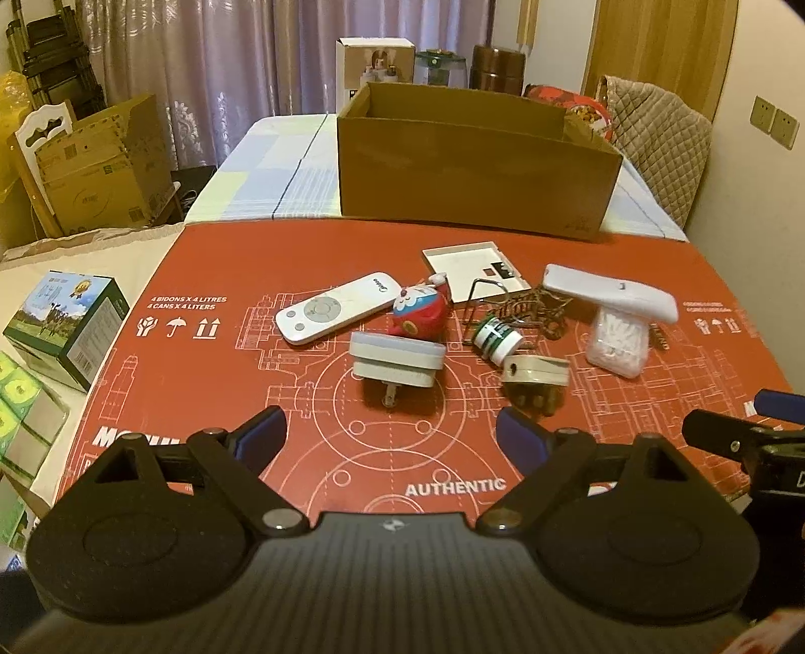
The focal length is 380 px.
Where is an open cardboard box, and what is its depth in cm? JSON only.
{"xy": [473, 176], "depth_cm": 39.5}
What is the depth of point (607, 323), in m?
0.308
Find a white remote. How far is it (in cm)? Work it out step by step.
Location: (332, 312)
Edges: (280, 332), (397, 283)
Apparent size = √((397 - 280)² + (332 - 283)²) = 127 px
Real size ≈ 11.6 cm
Distance = focal length × real size / apparent size = 380 × 11.6 / 127 = 34.7 cm
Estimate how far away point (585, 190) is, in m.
0.390
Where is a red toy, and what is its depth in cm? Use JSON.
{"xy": [420, 315], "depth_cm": 28.8}
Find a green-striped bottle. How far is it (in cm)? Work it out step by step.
Location: (496, 339)
Edges: (484, 357), (506, 324)
Apparent size = √((506 - 484)² + (357 - 324)²) = 40 px
Real size ≈ 3.2 cm
Distance = focal length × real size / apparent size = 380 × 3.2 / 40 = 30.4 cm
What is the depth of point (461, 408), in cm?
27.6
